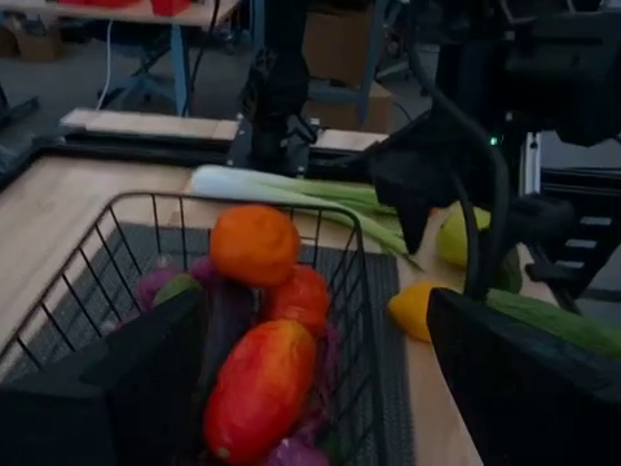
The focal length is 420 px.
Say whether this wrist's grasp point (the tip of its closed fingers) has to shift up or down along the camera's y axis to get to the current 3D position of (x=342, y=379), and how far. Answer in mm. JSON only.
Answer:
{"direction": "down", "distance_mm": 111}

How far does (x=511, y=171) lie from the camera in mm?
626

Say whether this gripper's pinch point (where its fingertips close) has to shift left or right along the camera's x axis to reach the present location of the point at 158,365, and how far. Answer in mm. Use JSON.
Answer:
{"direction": "left", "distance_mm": 31}

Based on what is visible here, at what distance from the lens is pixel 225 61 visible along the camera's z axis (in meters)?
3.557

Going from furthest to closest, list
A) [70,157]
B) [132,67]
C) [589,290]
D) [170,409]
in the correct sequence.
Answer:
1. [132,67]
2. [589,290]
3. [70,157]
4. [170,409]

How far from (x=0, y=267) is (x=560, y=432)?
534 millimetres

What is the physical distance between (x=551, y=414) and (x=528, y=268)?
50.7cm

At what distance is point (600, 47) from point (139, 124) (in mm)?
683

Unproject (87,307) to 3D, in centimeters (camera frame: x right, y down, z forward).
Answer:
(-22.5, 7.5, 40.8)

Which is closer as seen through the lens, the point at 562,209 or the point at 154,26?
the point at 562,209

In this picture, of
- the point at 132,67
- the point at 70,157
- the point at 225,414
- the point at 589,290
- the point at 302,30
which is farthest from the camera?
the point at 132,67

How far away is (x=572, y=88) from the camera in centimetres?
26.1

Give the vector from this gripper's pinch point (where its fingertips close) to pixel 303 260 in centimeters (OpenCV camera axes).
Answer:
(-1.3, 1.3, 38.9)

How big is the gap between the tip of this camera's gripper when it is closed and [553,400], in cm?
5.5

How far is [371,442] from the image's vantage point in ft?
1.106

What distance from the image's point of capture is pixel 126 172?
61.9 centimetres

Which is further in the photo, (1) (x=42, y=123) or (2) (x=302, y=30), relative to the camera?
(1) (x=42, y=123)

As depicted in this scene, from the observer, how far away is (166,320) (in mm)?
81

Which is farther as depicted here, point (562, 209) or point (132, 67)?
point (132, 67)

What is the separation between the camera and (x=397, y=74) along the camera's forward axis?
11.447 feet

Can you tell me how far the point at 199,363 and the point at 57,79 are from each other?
3.853 m

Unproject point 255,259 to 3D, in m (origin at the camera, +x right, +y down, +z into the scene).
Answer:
(-0.043, 0.021, 0.322)

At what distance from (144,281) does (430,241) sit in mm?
365

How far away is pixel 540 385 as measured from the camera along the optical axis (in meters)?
0.070

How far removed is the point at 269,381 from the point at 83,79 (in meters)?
3.690

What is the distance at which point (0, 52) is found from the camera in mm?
3434

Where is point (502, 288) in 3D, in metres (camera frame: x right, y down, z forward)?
(0.216, 0.062, 0.483)
